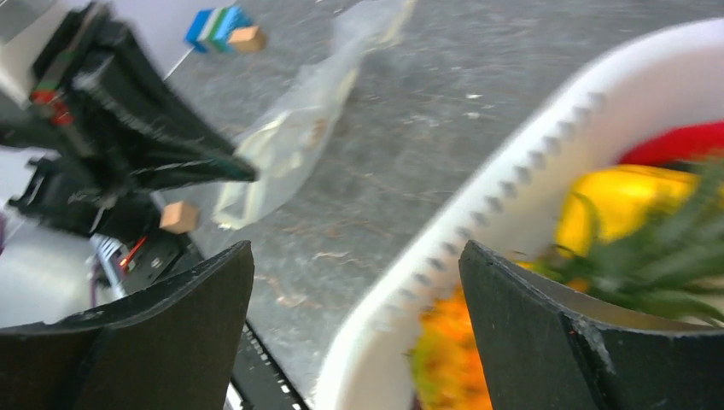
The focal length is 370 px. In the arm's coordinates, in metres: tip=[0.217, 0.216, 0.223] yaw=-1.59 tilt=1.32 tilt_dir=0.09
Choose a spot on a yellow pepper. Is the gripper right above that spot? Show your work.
Yellow pepper: at (624, 188)
Where the gripper would land: (401, 280)
Offset right in the picture ≈ 0.129 m
Offset up in the picture ≈ 0.053 m
Picture right, in the arm's axes = (cos(yaw), sin(yaw)) = (cos(-1.59), sin(-1.59)) = (-0.019, -1.000)
Picture up, in the arm's axes = (-sin(yaw), cos(yaw)) = (1.000, -0.019)
Move = offset right · picture right + offset up · picture up = 0.129 · (-0.019, -1.000) + 0.053 · (1.000, -0.019) = (0.051, -0.130) m
New position = tip + move = (0.217, 0.216) + (0.051, -0.130) = (0.268, 0.086) m
Distance to move = √(0.051² + (-0.130)²) = 0.140 m
Lined up (within 0.02 m)? 0.140 ≥ 0.02, so no
